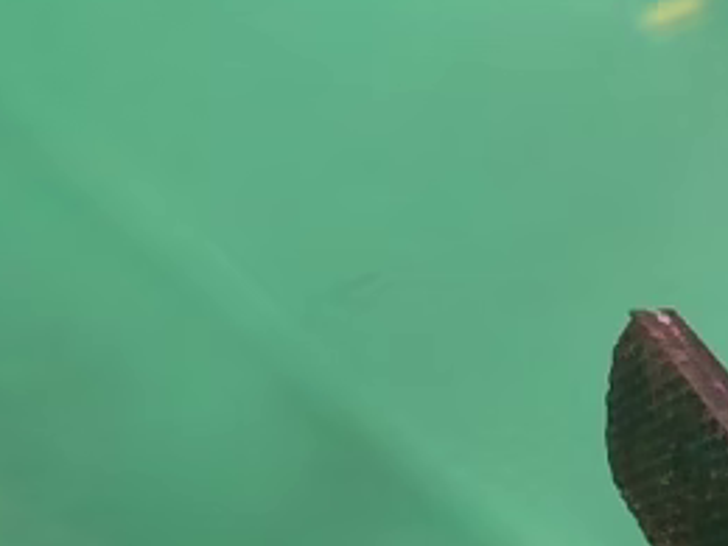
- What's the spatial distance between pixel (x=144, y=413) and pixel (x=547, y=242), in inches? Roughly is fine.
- roughly 5 in
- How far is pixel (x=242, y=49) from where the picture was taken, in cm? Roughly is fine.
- roughly 33 cm
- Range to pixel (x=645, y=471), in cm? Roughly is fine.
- roughly 15 cm
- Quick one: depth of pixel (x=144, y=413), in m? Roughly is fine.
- roughly 0.29 m
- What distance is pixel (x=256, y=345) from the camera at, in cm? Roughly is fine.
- roughly 30 cm
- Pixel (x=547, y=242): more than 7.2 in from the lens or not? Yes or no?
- yes
